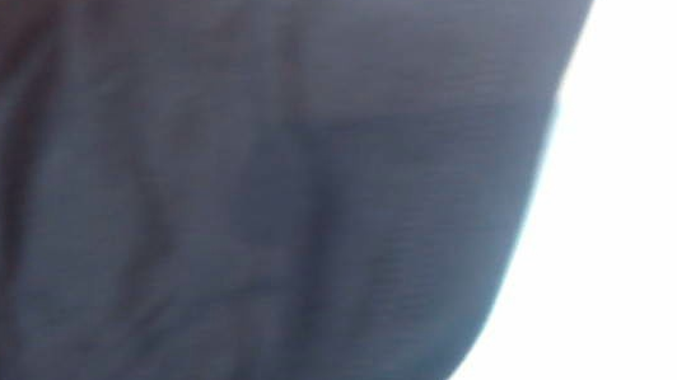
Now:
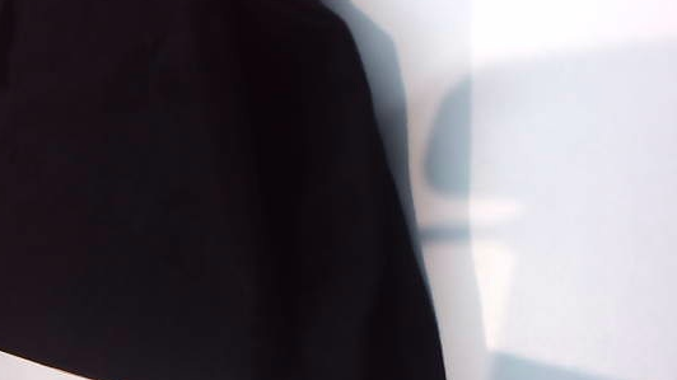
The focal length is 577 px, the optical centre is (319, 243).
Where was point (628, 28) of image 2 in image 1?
out of view
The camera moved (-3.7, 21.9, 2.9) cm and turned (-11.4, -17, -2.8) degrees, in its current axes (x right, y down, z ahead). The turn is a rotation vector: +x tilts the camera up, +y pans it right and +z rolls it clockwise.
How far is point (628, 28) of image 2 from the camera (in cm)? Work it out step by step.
In image 1: out of view, so can't triangulate
Estimated depth: about 10.3 cm
